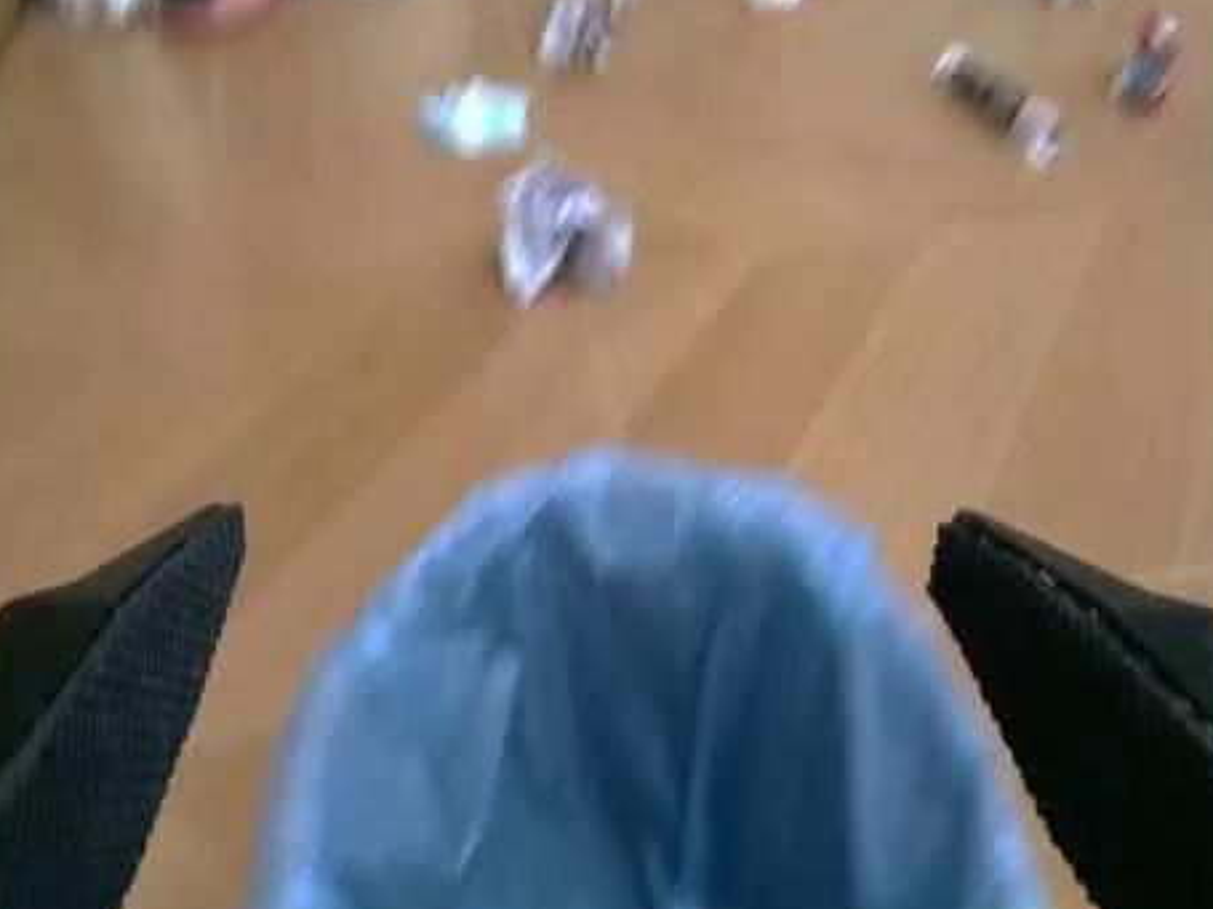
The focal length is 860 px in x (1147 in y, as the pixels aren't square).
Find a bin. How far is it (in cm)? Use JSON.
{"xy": [646, 817], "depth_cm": 45.9}
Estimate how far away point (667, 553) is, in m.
0.372
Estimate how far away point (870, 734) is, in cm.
32.2
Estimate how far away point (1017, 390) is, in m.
0.782
